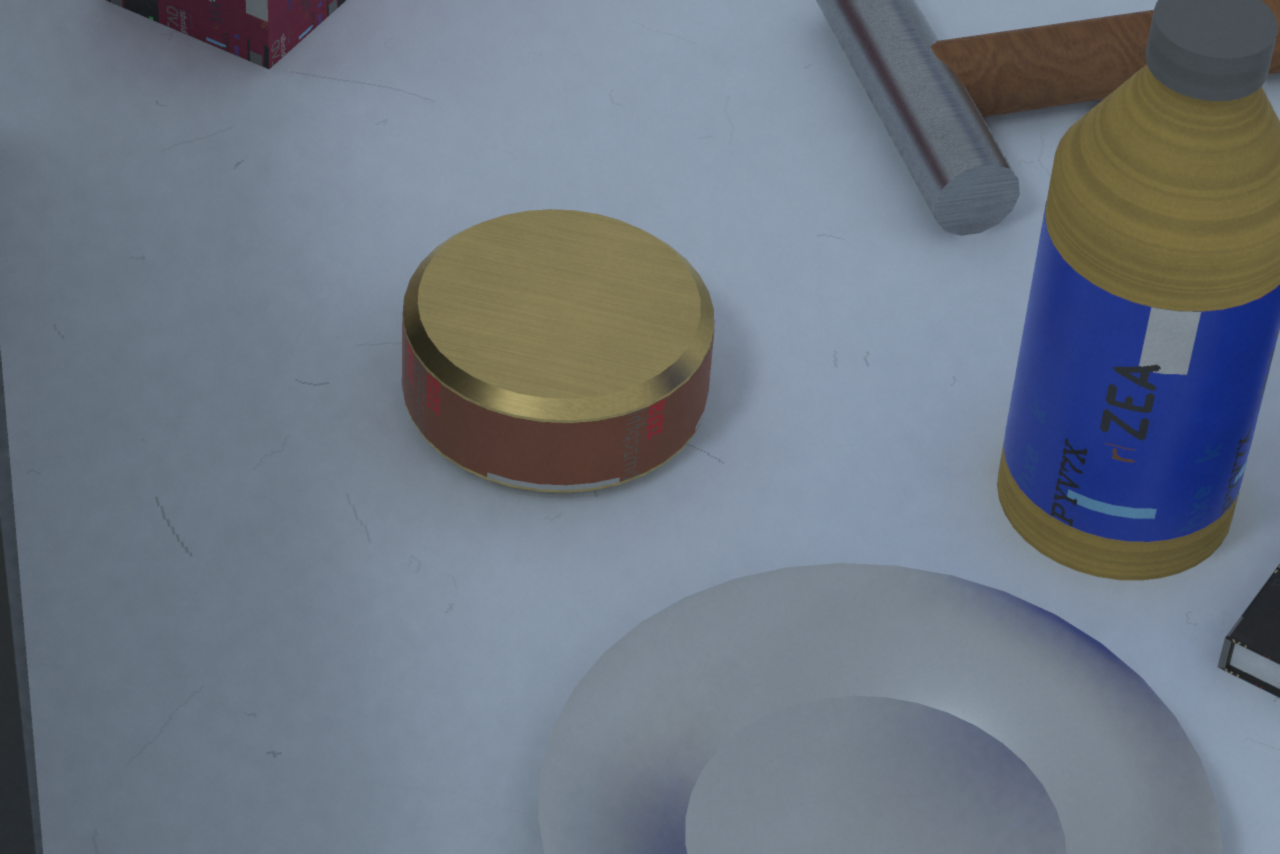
depth of the bottle located at (x=1152, y=306)
Use millimeters. Answer in JSON. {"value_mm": 853}
the camera and the can located at (x=556, y=350) less than 700 mm apart? Answer in JSON. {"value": false}
Depth to pixel (x=1075, y=661), please. Use millimeters. Answer in JSON. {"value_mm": 879}
I want to know how far pixel (x=1273, y=90) is from the camera. Use millimeters. Answer in JSON. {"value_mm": 1077}
